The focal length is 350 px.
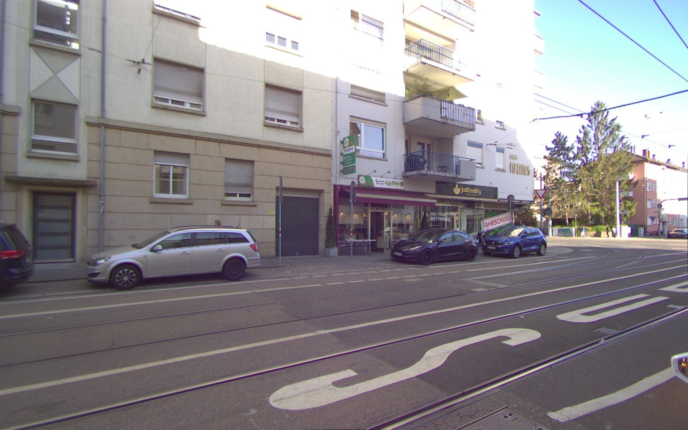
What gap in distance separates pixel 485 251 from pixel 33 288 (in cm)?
1837

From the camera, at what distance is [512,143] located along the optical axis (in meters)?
25.0

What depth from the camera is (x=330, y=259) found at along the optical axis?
46.6ft

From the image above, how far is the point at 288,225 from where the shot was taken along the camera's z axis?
52.0 ft

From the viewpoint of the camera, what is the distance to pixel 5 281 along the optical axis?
25.0 feet

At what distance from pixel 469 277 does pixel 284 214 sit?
8.81 m

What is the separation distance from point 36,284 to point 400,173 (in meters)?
15.2

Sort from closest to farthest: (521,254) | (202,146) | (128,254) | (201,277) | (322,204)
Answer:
(128,254)
(201,277)
(202,146)
(322,204)
(521,254)

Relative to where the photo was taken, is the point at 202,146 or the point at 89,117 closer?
the point at 89,117

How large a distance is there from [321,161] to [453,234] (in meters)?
7.02

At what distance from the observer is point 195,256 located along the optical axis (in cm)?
970

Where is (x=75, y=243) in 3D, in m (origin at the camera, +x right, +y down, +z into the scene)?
(-8.72, 0.80, 11.34)

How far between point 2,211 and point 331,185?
37.4 ft

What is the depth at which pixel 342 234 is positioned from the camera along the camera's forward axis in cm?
1770

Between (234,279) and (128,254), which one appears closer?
(128,254)

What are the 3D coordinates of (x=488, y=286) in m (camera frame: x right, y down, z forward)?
(3.40, 1.59, 8.44)

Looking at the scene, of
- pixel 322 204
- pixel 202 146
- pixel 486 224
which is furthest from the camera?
pixel 486 224

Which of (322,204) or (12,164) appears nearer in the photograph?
(12,164)

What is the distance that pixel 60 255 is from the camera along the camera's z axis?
11.5m

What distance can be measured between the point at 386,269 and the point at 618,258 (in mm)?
10836

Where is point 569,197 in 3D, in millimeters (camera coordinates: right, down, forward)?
(34209, -2902, 54184)

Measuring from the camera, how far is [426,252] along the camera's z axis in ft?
48.4

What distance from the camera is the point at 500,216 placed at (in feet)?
87.6
